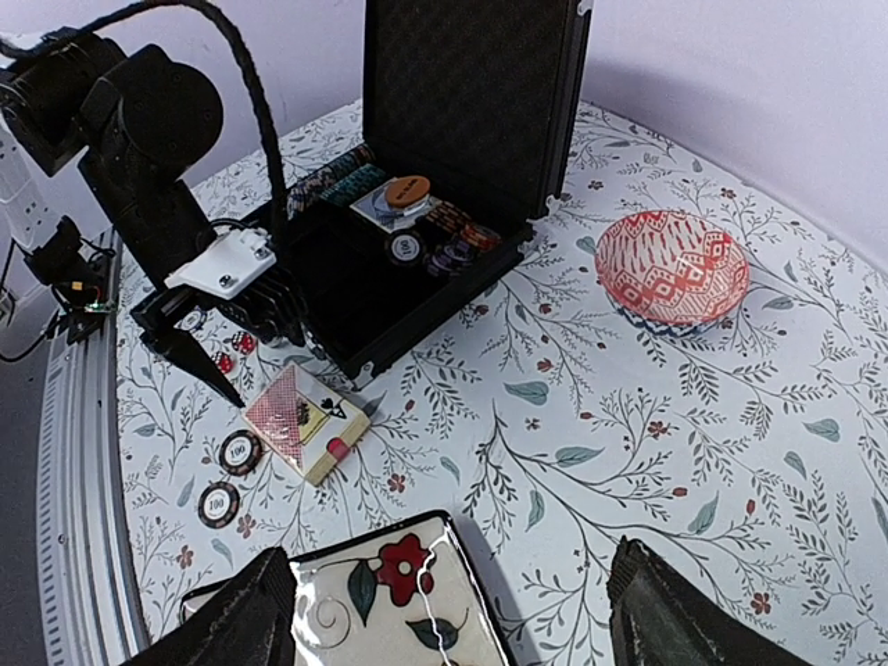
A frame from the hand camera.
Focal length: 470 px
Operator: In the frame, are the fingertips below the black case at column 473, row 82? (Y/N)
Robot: Y.
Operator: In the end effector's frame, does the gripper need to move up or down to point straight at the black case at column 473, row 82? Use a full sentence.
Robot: In the tool frame, the vertical direction toward the black case at column 473, row 82 is up.
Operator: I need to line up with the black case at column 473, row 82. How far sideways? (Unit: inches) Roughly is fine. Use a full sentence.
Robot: For the fingers to line up with the black case at column 473, row 82, the hand should shift 1 in to the right.
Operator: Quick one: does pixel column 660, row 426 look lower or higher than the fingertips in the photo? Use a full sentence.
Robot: In the photo, pixel column 660, row 426 appears higher than the fingertips.
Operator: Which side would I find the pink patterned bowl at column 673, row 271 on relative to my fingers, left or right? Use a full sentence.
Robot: To center on the pink patterned bowl at column 673, row 271, the arm must translate right.
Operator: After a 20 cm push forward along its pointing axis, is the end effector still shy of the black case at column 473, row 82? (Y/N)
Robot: Y
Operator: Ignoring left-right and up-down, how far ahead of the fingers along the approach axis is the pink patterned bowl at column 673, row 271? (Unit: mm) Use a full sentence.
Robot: The pink patterned bowl at column 673, row 271 lies ahead of the gripper tips, along the gripper axis, by 282 mm.
